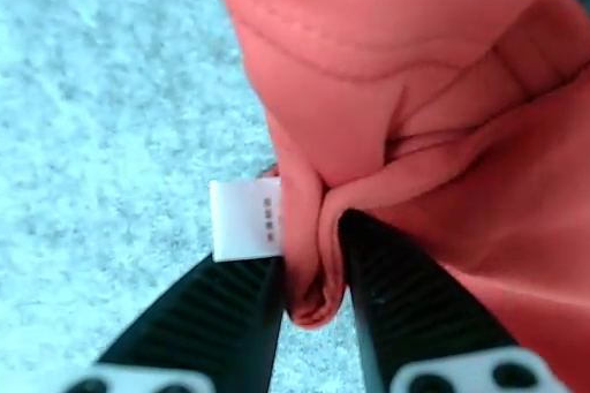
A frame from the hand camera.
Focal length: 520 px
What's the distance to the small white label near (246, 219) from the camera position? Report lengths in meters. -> Its depth is about 0.110 meters.
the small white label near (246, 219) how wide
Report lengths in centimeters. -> About 1.4 centimeters, judging by the image.
